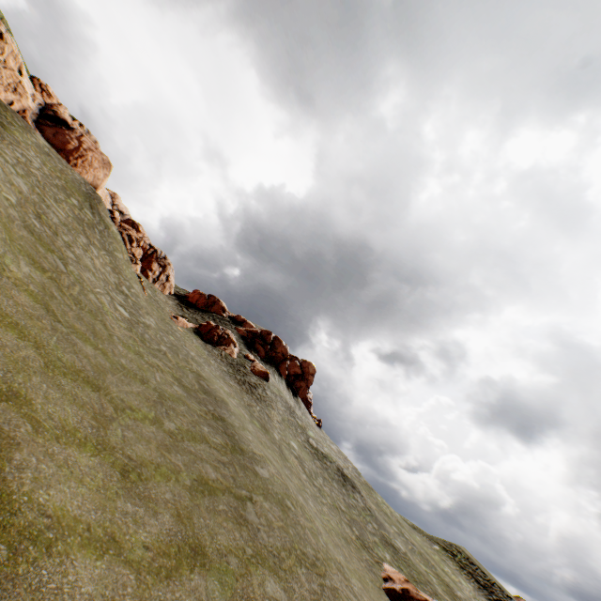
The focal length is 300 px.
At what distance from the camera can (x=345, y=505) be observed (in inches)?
1119

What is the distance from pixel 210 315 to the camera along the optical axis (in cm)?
5056

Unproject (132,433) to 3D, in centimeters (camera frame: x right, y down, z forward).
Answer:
(-643, 510, 1153)

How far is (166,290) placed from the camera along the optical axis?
4791 centimetres

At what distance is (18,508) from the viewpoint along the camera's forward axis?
5.82m

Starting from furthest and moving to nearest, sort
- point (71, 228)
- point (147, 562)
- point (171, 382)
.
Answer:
point (71, 228)
point (171, 382)
point (147, 562)

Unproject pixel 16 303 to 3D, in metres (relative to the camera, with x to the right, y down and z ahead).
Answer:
(-10.24, 0.12, 10.84)

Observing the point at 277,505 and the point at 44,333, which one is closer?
the point at 44,333

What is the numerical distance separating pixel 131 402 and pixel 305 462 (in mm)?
21447

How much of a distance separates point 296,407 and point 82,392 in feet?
140

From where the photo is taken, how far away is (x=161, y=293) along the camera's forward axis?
45.4m

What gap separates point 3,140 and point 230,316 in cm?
3629

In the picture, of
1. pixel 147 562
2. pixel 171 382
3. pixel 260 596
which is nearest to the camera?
pixel 147 562

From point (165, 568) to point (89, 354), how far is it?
9.00 metres

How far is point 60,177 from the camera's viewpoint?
28.8 meters

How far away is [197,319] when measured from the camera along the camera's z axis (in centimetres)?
4594

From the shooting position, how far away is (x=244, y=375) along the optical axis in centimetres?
3631

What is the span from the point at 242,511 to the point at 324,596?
177 inches

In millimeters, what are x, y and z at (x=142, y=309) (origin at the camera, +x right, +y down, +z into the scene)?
(-14184, 800, 26938)

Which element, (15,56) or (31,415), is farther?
(15,56)

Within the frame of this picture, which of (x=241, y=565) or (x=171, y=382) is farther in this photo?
(x=171, y=382)

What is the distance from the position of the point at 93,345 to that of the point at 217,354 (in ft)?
77.1

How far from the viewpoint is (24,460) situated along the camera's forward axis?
263 inches
